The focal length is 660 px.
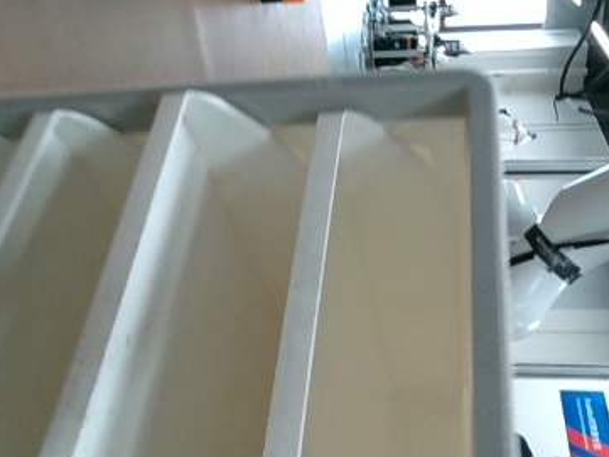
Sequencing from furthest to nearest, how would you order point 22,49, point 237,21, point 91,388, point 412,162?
point 237,21 > point 22,49 > point 412,162 > point 91,388

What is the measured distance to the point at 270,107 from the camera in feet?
0.971

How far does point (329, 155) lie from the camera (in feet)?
0.893

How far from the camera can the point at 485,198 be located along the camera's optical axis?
23.8 centimetres

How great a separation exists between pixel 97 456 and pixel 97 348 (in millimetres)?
35

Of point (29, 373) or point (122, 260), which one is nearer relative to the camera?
point (122, 260)

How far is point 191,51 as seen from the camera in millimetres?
717

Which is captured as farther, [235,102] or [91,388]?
[235,102]

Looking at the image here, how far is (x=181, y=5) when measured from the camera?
2.259 ft

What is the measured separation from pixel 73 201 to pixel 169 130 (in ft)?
0.236

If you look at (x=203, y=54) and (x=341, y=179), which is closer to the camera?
(x=341, y=179)

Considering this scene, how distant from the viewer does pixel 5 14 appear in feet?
1.385

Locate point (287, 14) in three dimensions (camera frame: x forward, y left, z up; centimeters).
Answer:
(112.5, 2.7, 36.1)

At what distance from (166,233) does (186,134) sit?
51 millimetres

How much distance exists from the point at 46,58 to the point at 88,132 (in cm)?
17.9

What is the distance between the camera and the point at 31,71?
444mm

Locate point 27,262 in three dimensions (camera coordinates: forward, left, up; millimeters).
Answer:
(294, 121, -15)

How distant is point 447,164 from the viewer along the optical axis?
0.303 m

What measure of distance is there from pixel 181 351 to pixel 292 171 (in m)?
0.100

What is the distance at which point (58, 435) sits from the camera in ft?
0.680

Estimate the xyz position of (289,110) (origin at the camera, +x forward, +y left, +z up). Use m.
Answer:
(0.296, 0.006, 0.052)

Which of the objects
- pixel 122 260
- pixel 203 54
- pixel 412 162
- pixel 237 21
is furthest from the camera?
pixel 237 21

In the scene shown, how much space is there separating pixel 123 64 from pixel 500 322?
0.454 metres
